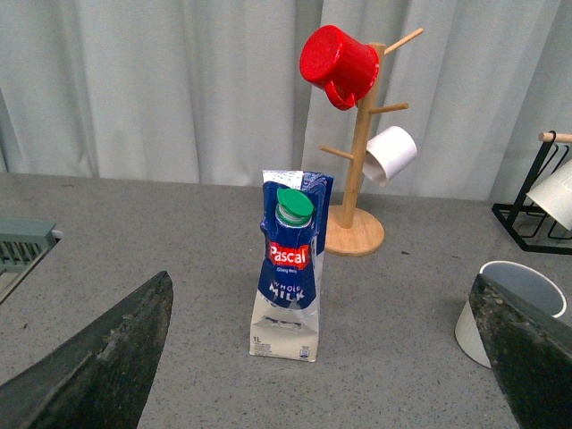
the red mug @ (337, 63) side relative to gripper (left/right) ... Right.
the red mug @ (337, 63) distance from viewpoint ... 15.2 inches.
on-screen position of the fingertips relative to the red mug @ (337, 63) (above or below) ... Below.
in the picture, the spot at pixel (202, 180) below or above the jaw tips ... Above.
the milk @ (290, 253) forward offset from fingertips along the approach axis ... 6.5 inches.
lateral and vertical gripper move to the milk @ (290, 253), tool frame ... Left 0.2 inches, down 4.2 inches.
